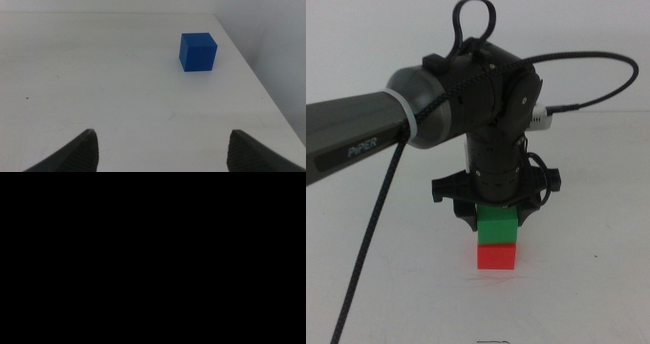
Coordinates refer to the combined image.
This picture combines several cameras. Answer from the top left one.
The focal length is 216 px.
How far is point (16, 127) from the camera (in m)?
0.280
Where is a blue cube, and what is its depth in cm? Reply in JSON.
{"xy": [198, 51], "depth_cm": 35.9}
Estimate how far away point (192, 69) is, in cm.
38.4
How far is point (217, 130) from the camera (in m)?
0.284
